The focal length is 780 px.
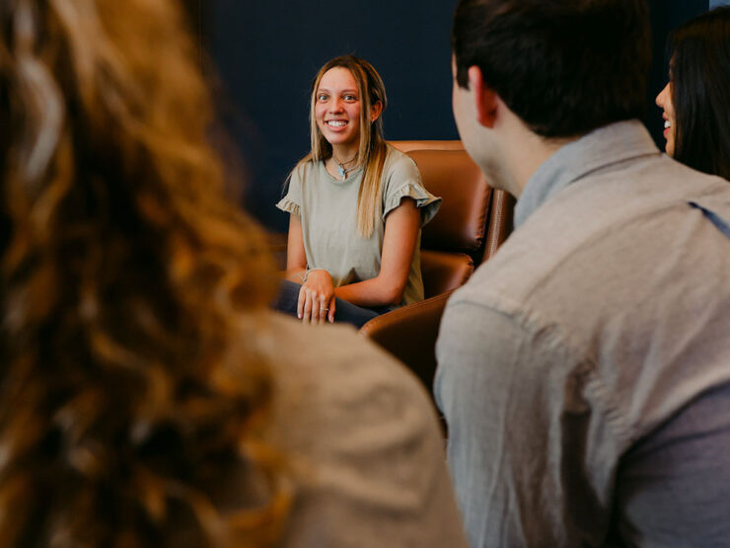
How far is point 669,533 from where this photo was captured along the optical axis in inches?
34.9

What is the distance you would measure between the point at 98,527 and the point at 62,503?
22mm

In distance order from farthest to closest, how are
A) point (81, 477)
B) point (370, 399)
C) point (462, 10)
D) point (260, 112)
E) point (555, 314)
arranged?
point (260, 112), point (462, 10), point (555, 314), point (370, 399), point (81, 477)

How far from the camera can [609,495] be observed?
890 millimetres

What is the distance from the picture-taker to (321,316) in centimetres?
256

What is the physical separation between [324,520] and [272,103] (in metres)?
3.66

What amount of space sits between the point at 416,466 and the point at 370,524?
0.05 meters

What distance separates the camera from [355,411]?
473 millimetres

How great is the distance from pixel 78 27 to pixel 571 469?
0.71 m

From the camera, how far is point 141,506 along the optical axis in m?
0.41

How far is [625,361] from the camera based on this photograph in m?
0.83

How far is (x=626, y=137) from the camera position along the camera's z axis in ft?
3.38

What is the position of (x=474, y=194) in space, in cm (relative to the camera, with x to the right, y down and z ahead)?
(40, -29, 285)

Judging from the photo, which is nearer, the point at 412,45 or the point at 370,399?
the point at 370,399

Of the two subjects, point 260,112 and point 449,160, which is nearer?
point 449,160

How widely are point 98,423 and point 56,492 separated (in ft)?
0.14

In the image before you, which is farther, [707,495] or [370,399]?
[707,495]

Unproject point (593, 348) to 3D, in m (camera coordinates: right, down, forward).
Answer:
(0.24, 0.08, 0.83)

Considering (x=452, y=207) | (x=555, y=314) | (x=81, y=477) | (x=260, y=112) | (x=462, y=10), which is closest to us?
(x=81, y=477)

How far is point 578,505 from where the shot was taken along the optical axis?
909 mm

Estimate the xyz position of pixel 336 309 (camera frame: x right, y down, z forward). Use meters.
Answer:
(-0.09, 0.12, 2.62)

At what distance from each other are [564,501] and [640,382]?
17 centimetres

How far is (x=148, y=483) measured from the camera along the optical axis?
40 centimetres
